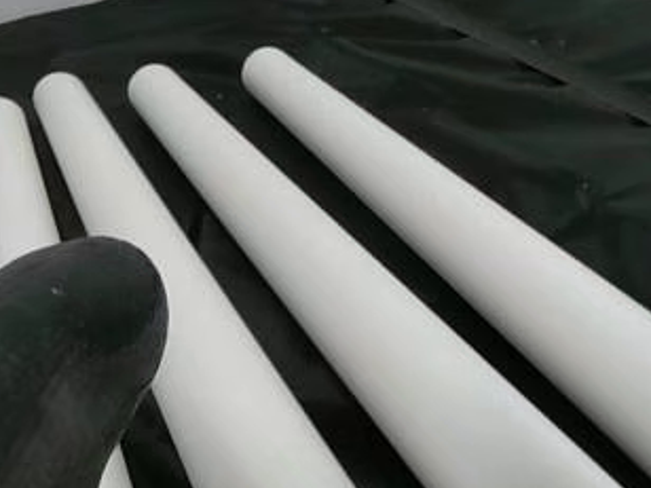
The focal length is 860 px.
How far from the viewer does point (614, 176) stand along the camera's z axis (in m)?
0.311

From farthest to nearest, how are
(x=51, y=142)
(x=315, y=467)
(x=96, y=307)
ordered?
1. (x=51, y=142)
2. (x=315, y=467)
3. (x=96, y=307)

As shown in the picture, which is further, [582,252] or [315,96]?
[315,96]

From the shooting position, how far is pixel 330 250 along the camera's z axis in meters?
0.259

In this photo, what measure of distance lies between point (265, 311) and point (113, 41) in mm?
231

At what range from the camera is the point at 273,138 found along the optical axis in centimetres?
37.1

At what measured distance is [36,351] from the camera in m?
0.071

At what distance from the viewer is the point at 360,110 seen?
341mm

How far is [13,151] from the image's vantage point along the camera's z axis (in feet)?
1.114

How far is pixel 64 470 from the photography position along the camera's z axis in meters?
0.074

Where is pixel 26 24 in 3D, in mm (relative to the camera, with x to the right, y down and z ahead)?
(-163, -120, 468)

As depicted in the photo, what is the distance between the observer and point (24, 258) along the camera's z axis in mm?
87

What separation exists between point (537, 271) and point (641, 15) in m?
0.264

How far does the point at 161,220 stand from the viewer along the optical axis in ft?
0.948

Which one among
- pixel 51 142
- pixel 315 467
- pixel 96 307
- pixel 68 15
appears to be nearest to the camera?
pixel 96 307

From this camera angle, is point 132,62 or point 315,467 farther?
point 132,62

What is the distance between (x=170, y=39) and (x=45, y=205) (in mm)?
160

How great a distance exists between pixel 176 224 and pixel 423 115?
0.120 meters

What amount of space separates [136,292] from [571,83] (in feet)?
1.074

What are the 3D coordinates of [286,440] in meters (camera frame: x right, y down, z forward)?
(-0.009, 0.045, 0.198)

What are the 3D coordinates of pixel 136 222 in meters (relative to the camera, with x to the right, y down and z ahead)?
(-0.062, -0.007, 0.283)

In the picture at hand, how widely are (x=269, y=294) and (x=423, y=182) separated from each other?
0.064 meters

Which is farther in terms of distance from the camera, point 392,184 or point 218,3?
point 218,3
